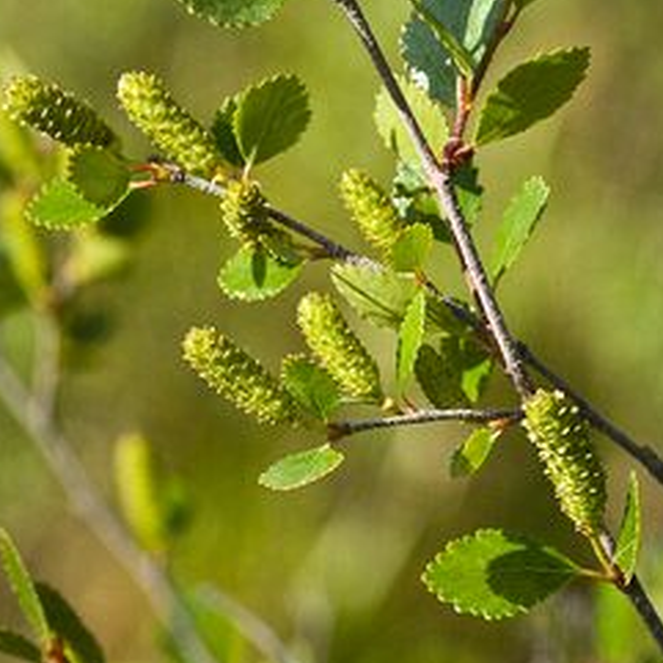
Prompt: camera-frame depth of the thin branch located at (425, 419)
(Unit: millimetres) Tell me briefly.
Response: 256 mm from the camera.

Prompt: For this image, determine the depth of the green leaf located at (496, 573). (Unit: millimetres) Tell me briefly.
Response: Roughly 261 mm from the viewpoint.

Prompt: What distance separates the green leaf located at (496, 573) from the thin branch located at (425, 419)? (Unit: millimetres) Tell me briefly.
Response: It comes to 20 mm.

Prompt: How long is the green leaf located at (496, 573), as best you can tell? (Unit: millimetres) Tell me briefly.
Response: Around 17 mm, longest side.

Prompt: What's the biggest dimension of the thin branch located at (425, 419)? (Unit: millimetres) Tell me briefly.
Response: Best guess, 21 mm.

